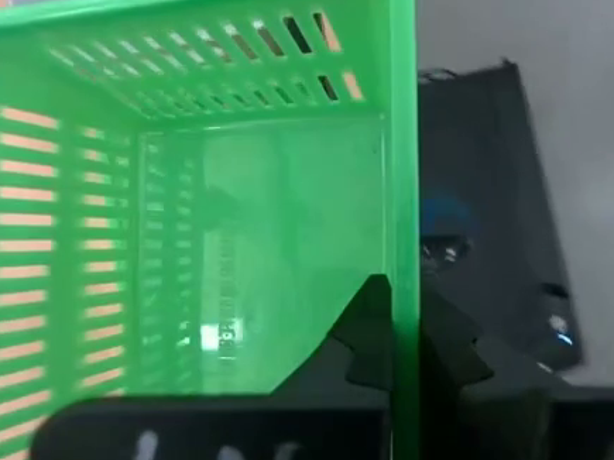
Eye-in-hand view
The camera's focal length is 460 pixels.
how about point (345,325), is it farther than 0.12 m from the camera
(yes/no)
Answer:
No
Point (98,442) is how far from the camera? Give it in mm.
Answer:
About 36 mm
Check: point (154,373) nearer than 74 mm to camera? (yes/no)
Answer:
No
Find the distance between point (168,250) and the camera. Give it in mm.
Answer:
About 180 mm
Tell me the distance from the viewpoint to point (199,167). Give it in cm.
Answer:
About 17.9 cm
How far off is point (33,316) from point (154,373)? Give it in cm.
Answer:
About 4.7 cm
